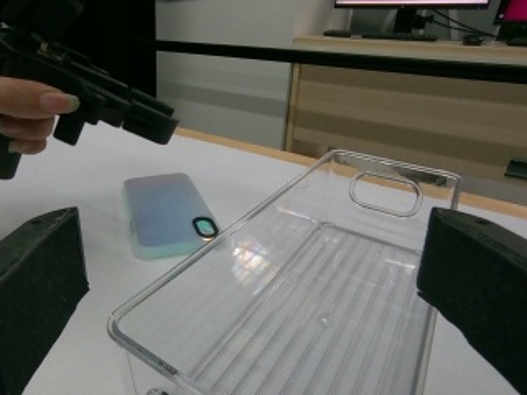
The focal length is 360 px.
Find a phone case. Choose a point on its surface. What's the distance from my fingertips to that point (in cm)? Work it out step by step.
Where the fingertips would meet: at (246, 218), depth ≈ 11.2 cm
Phone case: at (172, 218), depth ≈ 32.3 cm
Forward = object depth - fingertip depth = 32.3 - 11.2 = 21.1 cm
Right of the fingertips ≈ -5.0 cm
Down from the fingertips ≈ 1.2 cm
Distance = √(forward² + right² + down²) = √(21.1² + (-5.0)² + 1.2²) = 21.7 cm
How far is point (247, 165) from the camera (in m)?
0.476
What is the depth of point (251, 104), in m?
1.656
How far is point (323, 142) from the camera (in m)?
1.555
